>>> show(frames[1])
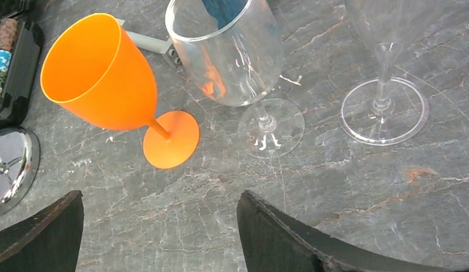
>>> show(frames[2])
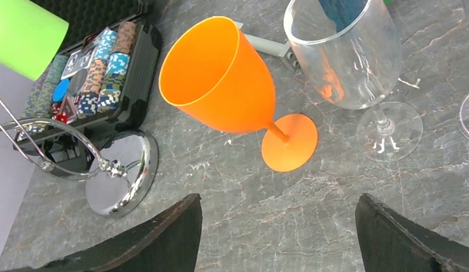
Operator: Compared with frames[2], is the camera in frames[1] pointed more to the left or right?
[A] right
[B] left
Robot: [A]
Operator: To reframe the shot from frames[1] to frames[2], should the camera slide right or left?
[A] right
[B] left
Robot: [B]
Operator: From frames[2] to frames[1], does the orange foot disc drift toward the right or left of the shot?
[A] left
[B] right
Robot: [A]
